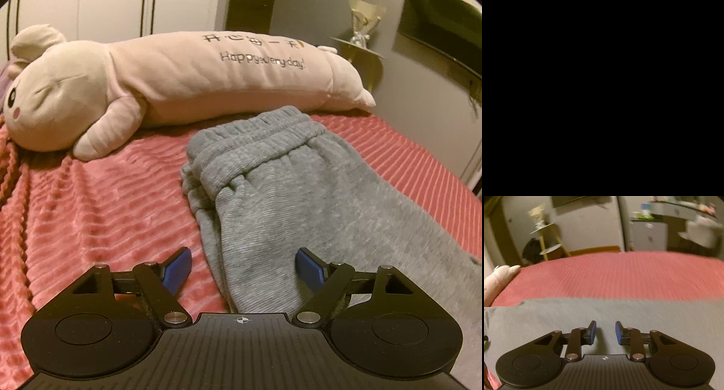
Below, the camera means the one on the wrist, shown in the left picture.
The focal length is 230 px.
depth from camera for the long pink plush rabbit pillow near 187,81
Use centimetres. 22.7 cm
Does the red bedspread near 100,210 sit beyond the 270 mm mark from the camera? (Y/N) N
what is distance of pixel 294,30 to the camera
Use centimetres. 217.5 cm
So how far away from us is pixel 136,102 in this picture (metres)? 0.222 m
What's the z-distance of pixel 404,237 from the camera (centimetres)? 17.2 cm
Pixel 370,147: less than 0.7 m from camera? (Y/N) Y
